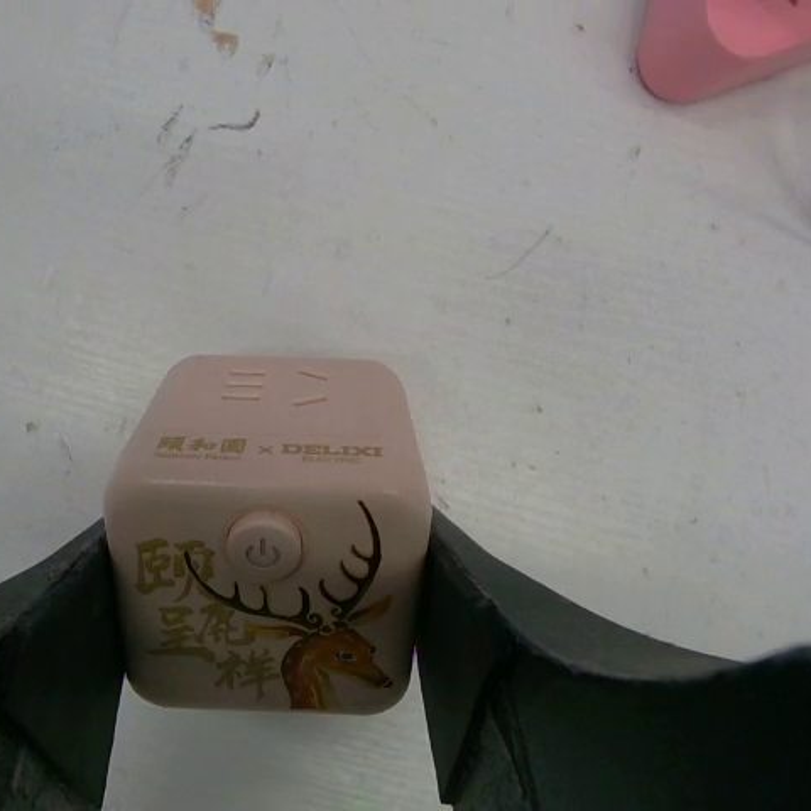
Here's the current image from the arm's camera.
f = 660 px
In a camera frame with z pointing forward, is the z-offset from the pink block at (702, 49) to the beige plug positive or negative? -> negative
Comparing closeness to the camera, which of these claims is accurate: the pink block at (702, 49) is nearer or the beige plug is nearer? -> the beige plug is nearer
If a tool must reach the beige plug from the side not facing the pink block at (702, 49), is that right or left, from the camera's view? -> left
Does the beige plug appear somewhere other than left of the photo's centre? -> no
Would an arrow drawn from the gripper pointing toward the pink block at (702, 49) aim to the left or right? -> right
